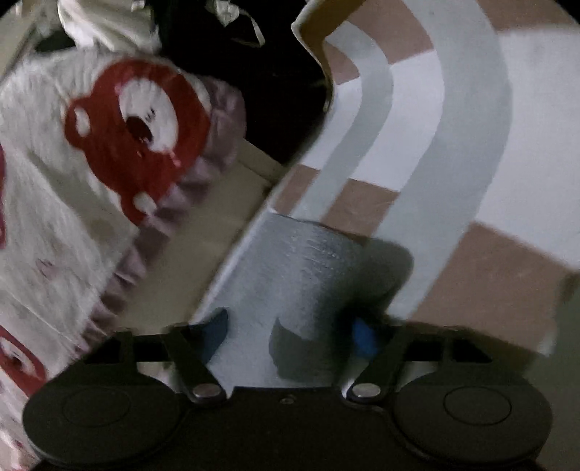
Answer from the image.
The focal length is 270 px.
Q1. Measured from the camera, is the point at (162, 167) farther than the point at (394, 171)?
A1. yes

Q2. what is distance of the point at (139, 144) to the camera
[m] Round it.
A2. roughly 0.28 m

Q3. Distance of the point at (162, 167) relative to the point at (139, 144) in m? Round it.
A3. roughly 0.04 m

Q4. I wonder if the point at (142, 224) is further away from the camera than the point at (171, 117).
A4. yes

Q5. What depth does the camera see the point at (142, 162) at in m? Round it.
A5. roughly 0.29 m

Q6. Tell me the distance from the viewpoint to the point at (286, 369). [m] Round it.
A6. roughly 0.13 m

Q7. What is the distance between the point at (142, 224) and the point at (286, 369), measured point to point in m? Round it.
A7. roughly 0.30 m

